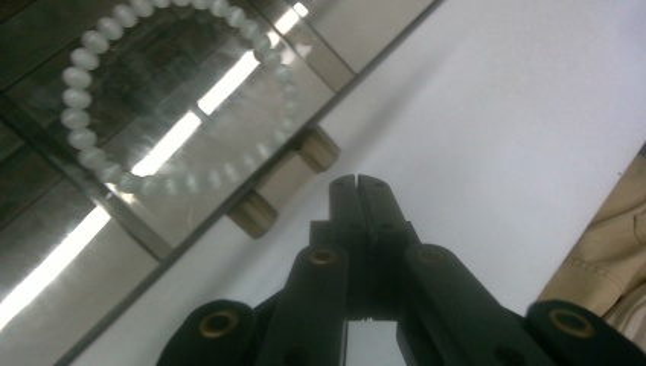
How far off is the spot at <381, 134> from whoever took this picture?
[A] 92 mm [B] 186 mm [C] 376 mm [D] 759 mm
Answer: [B] 186 mm
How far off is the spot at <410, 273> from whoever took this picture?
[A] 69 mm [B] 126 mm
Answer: [A] 69 mm
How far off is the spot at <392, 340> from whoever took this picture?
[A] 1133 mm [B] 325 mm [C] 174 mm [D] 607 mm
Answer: [C] 174 mm
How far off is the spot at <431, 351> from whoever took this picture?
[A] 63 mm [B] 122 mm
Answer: [A] 63 mm
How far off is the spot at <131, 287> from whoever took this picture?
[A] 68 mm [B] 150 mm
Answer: [B] 150 mm
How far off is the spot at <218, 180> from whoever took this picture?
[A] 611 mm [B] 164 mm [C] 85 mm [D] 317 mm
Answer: [B] 164 mm
